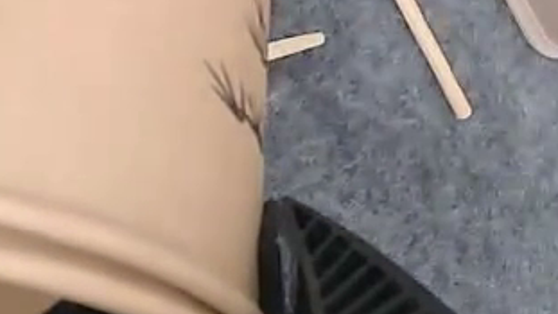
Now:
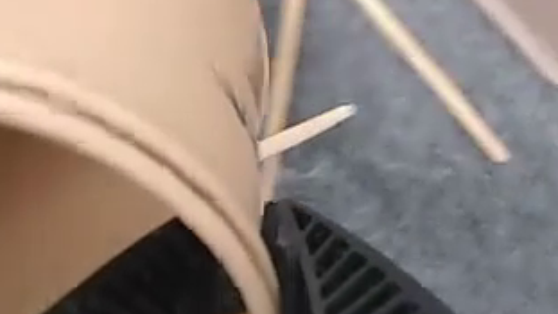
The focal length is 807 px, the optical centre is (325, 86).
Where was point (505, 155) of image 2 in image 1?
[469, 112]
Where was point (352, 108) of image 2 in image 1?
[323, 37]
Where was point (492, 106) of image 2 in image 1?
[466, 61]
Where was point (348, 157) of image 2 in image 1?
[310, 86]
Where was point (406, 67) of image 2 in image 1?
[389, 2]
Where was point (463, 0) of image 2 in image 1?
out of view
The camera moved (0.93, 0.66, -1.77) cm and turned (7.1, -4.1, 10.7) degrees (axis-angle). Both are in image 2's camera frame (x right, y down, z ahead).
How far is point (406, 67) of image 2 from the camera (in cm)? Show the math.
Same point in image 1: (389, 2)
Lens distortion: small
Without the rotation = (389, 2) rotated by (-7.1, 4.1, -10.7) degrees = (439, 86)
Shift in x = 439 - 406 = 33 px
Pixels from centre = 439 - 325 = 114 px
Depth = (focal length · move right - pixels from centre · move ahead) / shift = (807 · 0.93 - 114 · (-1.77)) / 33 = (750.51 - (-201.78)) / 33 = 952.29 / 33 = 28.9 cm
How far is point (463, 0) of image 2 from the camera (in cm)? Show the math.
Same point in image 1: out of view, so can't triangulate
Depth by eye ≈ 28.9 cm
